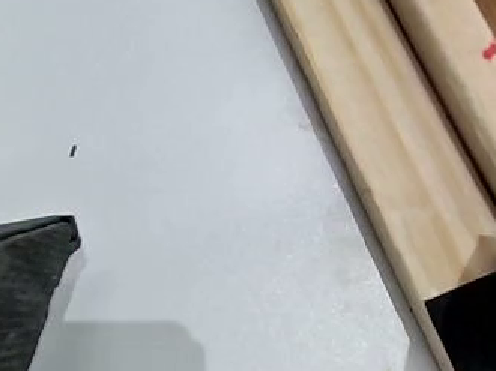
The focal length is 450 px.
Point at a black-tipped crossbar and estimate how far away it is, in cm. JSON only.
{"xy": [394, 147], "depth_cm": 10.8}
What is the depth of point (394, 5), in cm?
11.7
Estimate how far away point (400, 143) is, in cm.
10.8
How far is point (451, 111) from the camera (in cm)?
11.0
